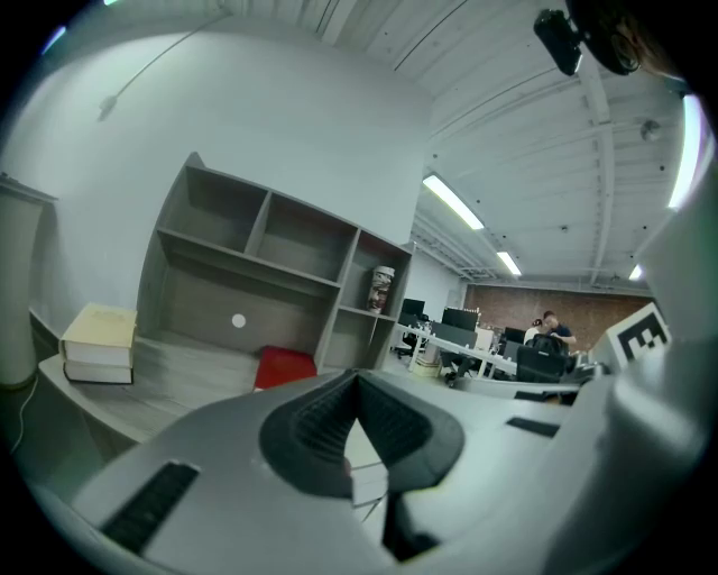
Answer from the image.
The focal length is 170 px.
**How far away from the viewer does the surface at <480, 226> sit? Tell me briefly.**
Close to 2.01 m.

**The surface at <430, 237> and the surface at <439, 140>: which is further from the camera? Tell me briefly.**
I'd go with the surface at <430, 237>.

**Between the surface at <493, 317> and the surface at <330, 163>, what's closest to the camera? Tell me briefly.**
The surface at <330, 163> is in front.

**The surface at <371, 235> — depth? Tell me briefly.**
It's 0.58 m away.

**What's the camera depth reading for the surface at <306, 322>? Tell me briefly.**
The depth is 0.62 m.

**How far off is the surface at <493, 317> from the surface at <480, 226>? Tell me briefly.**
Somewhere around 3.81 m.

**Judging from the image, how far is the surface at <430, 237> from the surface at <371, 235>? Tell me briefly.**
My estimate is 3.43 m.

